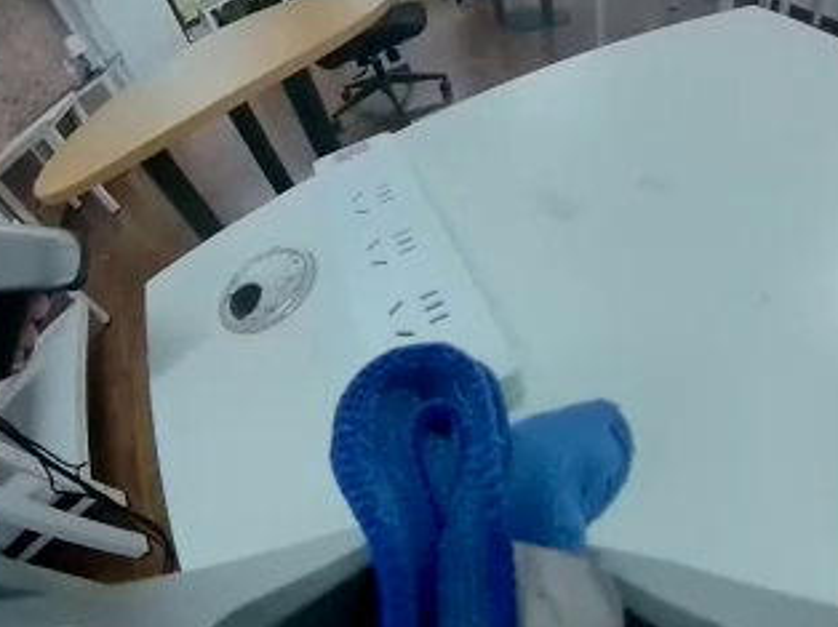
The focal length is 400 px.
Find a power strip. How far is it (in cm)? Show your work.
Location: (409, 289)
Edges: (353, 314), (460, 254)
Span in the image = √((460 - 353)² + (314 - 254)²) = 123 px
Actual span ≈ 5.1 cm
Distance = focal length × actual span / span in the image = 400 × 5.1 / 123 = 16.6 cm
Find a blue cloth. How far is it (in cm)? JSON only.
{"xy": [439, 486], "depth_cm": 8.1}
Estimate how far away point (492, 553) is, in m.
0.066
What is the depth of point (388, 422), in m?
0.085
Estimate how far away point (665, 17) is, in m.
2.224
